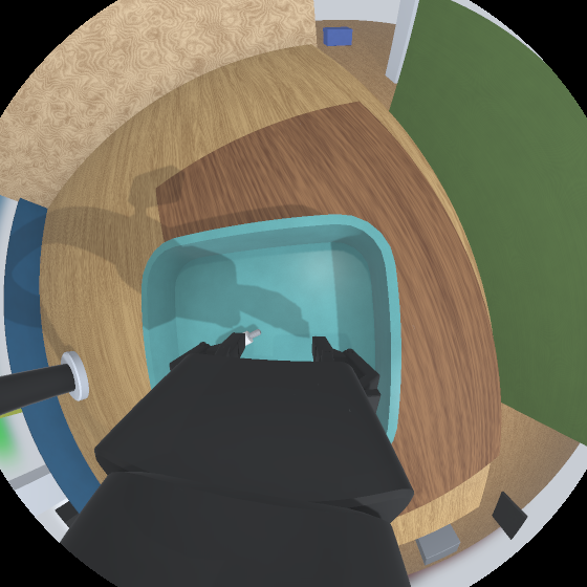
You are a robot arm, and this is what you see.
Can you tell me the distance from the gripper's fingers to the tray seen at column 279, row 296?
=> 0.043 m
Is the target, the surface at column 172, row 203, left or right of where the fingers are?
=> Left
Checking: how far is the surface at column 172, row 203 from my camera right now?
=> 0.211 m
